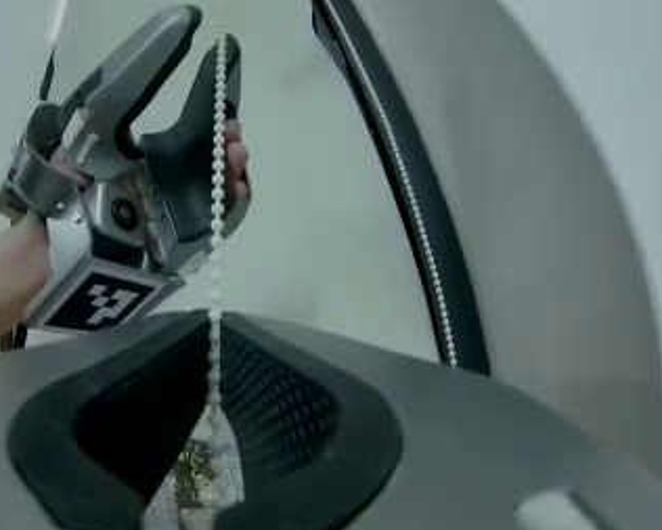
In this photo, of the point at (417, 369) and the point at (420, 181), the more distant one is the point at (420, 181).
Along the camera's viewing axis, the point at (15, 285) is 0.136 meters out.
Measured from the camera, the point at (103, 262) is 0.120 meters away.
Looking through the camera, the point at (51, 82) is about 0.497 meters away.
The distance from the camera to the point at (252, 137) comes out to 0.376 meters.
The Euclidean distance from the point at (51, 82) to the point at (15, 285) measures 0.776 meters.
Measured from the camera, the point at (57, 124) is 0.125 meters away.
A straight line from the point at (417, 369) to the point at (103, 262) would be 0.128 meters long.
